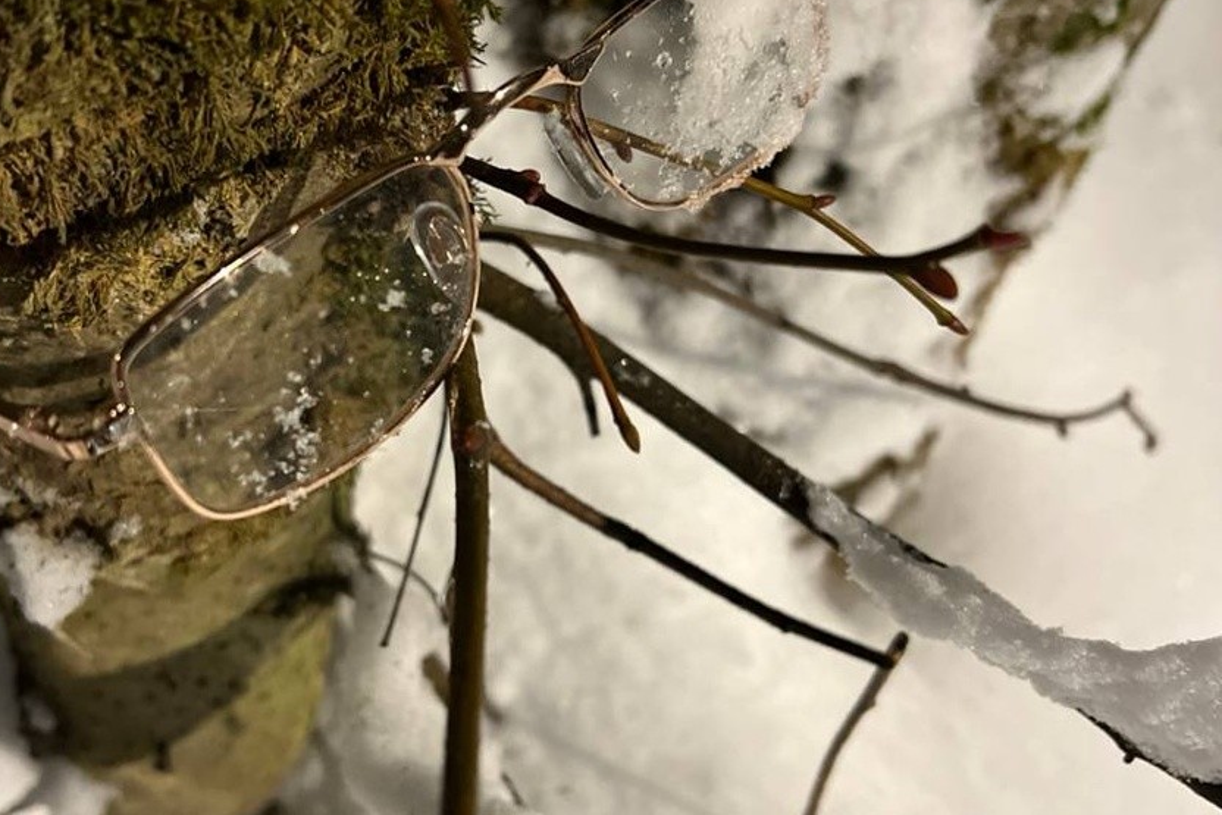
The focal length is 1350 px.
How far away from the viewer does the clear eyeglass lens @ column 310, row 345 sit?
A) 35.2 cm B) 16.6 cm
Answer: B) 16.6 cm
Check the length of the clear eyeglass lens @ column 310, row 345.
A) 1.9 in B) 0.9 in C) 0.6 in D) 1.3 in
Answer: A) 1.9 in
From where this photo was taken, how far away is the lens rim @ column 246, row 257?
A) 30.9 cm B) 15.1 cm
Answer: B) 15.1 cm
